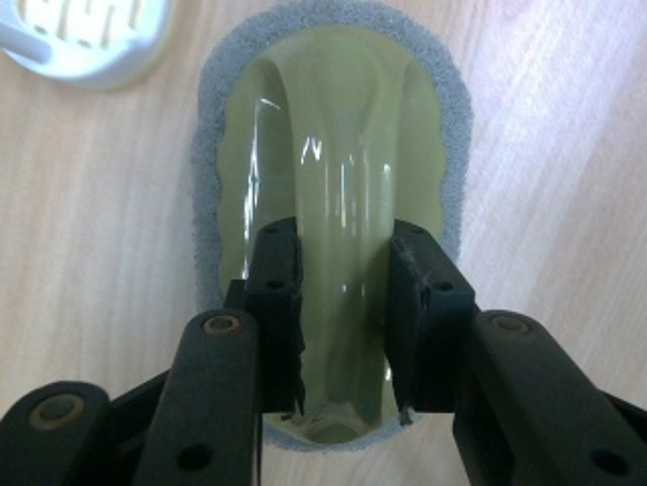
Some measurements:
* **line length pixel (61,270) to the green scrubber near (336,183):** 6.2 inches
* **the green scrubber near (336,183) observed depth:** 3.7 inches
* **camera range to pixel (61,270):** 7.5 inches
